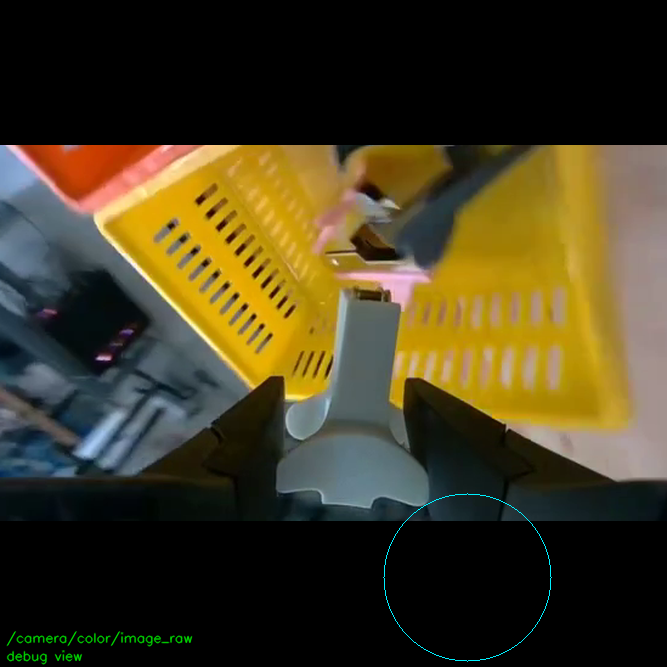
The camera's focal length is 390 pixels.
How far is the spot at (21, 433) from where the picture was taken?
approximately 2179 millimeters
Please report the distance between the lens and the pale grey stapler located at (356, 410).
approximately 90 millimeters
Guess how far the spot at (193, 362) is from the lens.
approximately 2851 millimeters
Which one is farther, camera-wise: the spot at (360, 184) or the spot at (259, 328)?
the spot at (259, 328)
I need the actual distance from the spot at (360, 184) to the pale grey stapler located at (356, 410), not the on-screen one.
approximately 74 millimeters
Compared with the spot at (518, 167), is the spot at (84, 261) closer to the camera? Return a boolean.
false
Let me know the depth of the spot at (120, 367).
approximately 2336 millimeters
